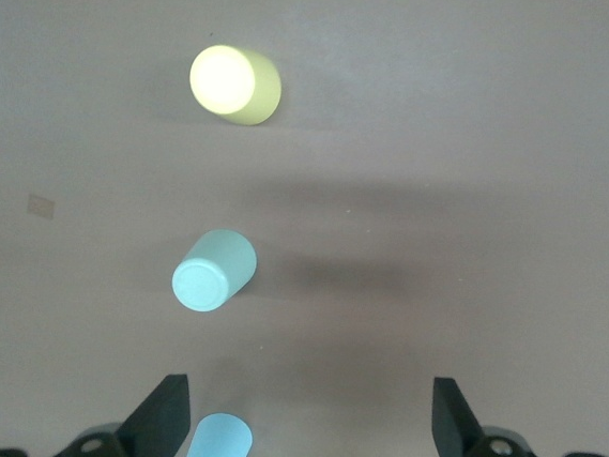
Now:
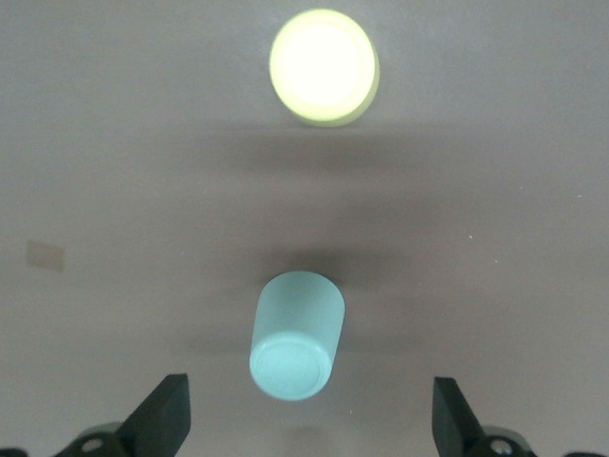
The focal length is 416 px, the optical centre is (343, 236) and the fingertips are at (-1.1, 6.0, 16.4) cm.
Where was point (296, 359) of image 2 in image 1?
[203, 280]
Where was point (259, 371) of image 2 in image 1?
[177, 286]
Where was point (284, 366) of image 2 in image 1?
[194, 283]
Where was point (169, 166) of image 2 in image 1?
[133, 145]
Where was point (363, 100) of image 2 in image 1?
[247, 104]
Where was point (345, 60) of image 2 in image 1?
[233, 77]
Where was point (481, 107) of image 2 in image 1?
[352, 117]
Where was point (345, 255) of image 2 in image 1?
[257, 220]
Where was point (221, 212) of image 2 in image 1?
[168, 181]
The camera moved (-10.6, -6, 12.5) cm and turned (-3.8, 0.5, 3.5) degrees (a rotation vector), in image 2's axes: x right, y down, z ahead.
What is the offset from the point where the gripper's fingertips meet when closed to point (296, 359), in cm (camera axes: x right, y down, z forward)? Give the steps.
Match in image 1: (203, 280)
Lens distortion: small
Corrected for the turn = (203, 280) rotated by (3.8, -0.5, -3.5) degrees = (202, 261)
Shift in y = 261 − 359 = -98 px
Pixels from centre = 261 − 236 = 25 px
Depth = (focal length × move down − pixels from centre × move ahead) / shift = (416 × (-6) − 25 × 12.5) / (-98) = (-2496 − 312.5) / (-98) = -2808.5 / (-98) = 28.7 cm
Right of the camera = (x − centre x) × depth / focal length = (296 − 343) × 28.7 / 416 = -3.2 cm
Down from the camera = (y − centre y) × depth / focal length = (359 − 236) × 28.7 / 416 = 8.5 cm
Offset = (right, down, depth) − fingertips = (-3.2, 8.5, 28.7) − (-1.1, 6.0, 16.4) = (-2.1, 2.5, 12.3) cm
Would closing now pinch that exact spot? no
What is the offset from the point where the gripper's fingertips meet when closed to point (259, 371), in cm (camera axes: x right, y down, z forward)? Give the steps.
Match in image 1: (177, 286)
Lens distortion: small
Corrected for the turn = (177, 286) rotated by (3.8, -0.5, -3.5) degrees = (176, 268)
Shift in y = 268 − 371 = -103 px
Pixels from centre = 268 − 236 = 32 px
Depth = (focal length × move down − pixels from centre × move ahead) / shift = (416 × (-6) − 32 × 12.5) / (-103) = (-2496 − 400) / (-103) = -2896 / (-103) = 28.1 cm
Right of the camera = (x − centre x) × depth / focal length = (259 − 343) × 28.1 / 416 = -5.7 cm
Down from the camera = (y − centre y) × depth / focal length = (371 − 236) × 28.1 / 416 = 9.1 cm
Offset = (right, down, depth) − fingertips = (-5.7, 9.1, 28.1) − (-1.1, 6.0, 16.4) = (-4.6, 3.1, 11.7) cm
Would closing now pinch that exact spot? no
